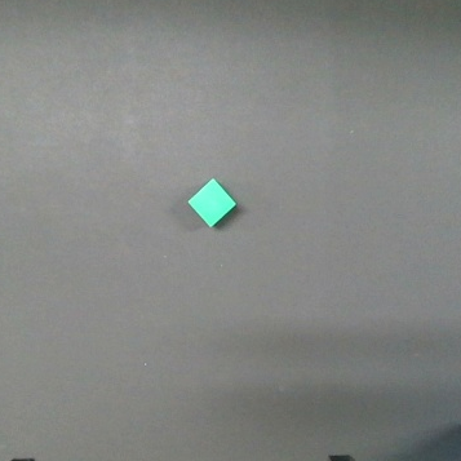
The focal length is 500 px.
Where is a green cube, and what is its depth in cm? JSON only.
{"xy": [213, 202], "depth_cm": 52.5}
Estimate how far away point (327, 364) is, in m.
0.571
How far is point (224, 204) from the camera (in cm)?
52.5
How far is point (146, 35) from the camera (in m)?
0.514
